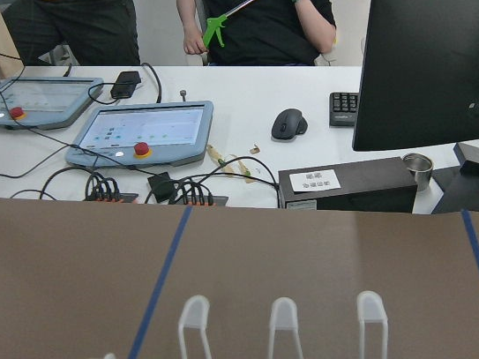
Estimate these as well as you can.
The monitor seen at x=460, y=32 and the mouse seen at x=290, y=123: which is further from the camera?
The farther one is the mouse.
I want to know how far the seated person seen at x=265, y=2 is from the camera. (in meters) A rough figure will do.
Its depth is about 1.55 meters.
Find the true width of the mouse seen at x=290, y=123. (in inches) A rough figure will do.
The mouse seen at x=290, y=123: about 3 inches.
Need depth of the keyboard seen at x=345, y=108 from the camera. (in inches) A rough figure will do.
Somewhere near 38 inches.
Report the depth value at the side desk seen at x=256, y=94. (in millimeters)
I'd say 1080 millimeters.
